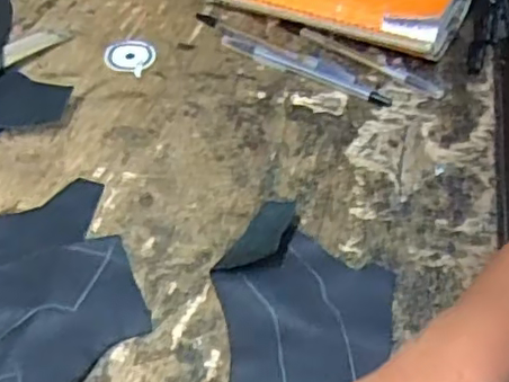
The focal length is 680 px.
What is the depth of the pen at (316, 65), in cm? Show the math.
Edge pixels: (220, 40), (389, 99)
Real size across the view ≈ 13.8 cm
Apparent size = √((389 - 220)² + (99 - 40)²) = 179 px
Distance = focal length · real size / apparent size = 680 · 13.8 / 179 = 52.4 cm
